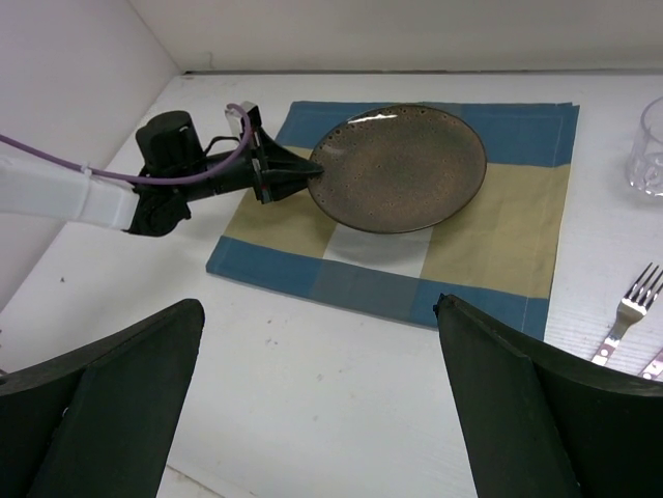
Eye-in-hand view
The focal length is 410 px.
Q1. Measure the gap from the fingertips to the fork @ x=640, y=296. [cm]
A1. 43.4

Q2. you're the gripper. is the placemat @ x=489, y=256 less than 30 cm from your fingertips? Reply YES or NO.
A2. NO

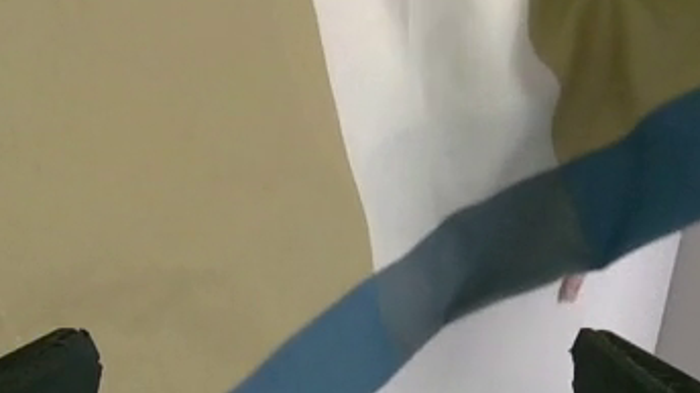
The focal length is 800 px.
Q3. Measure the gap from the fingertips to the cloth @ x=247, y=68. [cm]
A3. 16.9

